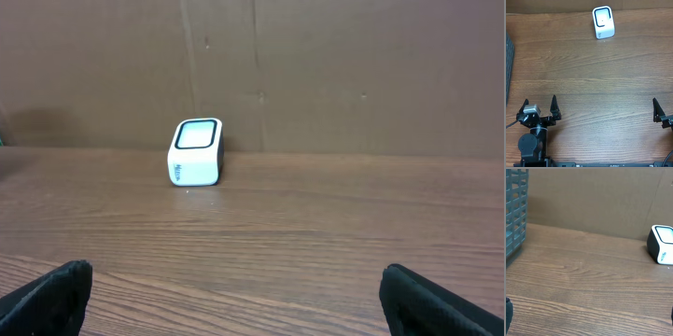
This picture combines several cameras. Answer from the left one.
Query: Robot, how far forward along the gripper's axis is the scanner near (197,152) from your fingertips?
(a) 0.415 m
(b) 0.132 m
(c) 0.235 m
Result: a
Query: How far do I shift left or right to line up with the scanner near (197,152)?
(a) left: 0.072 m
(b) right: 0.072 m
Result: a
